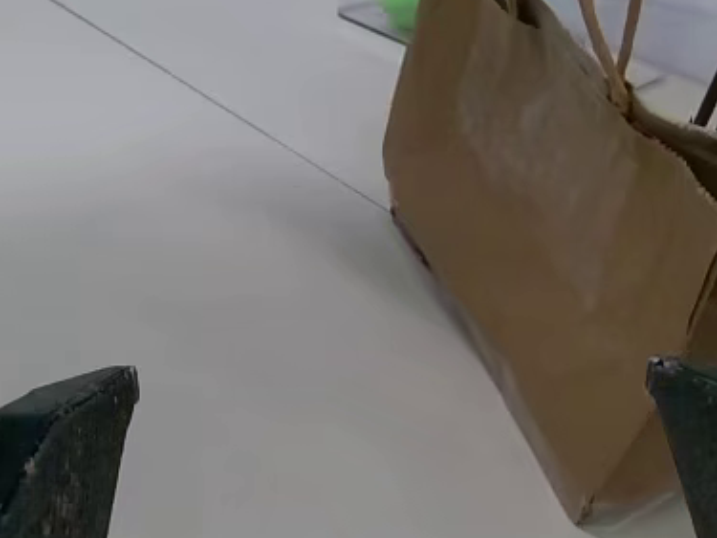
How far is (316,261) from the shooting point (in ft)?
1.13

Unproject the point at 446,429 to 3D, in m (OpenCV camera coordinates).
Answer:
(0.032, 0.059, 0.275)

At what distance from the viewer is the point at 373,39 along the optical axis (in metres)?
0.60

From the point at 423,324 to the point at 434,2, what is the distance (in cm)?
13.0

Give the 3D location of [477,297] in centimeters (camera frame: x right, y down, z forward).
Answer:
(4.4, 1.1, 28.8)

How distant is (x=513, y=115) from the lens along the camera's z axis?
0.894 feet

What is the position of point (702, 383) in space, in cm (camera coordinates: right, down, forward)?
(4.1, 1.4, 9.1)

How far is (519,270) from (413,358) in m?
0.06

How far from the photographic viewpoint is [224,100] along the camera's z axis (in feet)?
1.52

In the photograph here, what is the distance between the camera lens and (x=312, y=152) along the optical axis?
1.408 feet

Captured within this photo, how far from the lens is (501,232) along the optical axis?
277 millimetres

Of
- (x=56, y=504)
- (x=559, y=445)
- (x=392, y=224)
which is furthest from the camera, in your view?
(x=392, y=224)

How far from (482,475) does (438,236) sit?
100 mm

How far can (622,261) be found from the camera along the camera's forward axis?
8.72 inches

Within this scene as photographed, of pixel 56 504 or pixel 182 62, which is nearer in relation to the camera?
pixel 56 504

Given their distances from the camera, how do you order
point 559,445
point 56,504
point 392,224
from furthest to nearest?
1. point 392,224
2. point 559,445
3. point 56,504

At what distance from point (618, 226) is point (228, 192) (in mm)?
213

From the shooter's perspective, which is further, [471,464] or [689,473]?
[471,464]

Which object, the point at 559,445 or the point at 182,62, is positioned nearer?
the point at 559,445

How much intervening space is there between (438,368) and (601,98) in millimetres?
120

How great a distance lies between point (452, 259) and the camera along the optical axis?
30.4 cm

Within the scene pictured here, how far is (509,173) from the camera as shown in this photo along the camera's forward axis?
274mm

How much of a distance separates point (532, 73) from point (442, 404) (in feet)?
0.40
